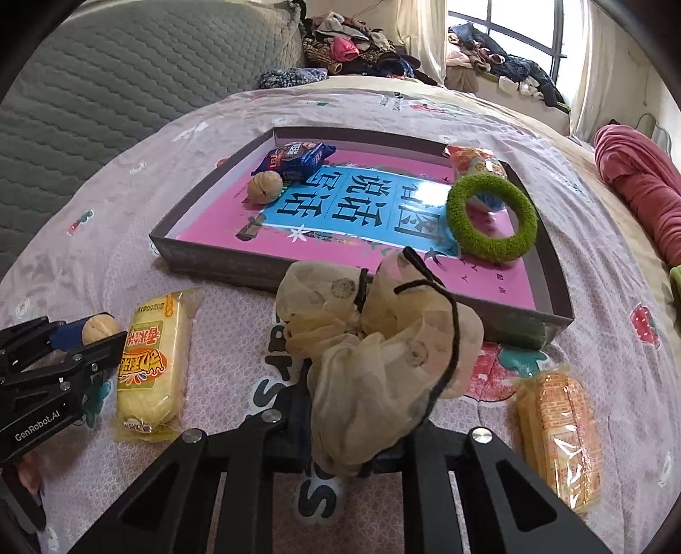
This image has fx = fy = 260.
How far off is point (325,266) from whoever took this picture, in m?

Estimated at 0.114 m.

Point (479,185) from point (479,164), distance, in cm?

Best guess: 3.7 cm.

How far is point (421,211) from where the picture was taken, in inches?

Estimated at 8.3 in.

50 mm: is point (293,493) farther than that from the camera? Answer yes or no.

Yes.

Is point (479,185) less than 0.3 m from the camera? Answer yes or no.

Yes.

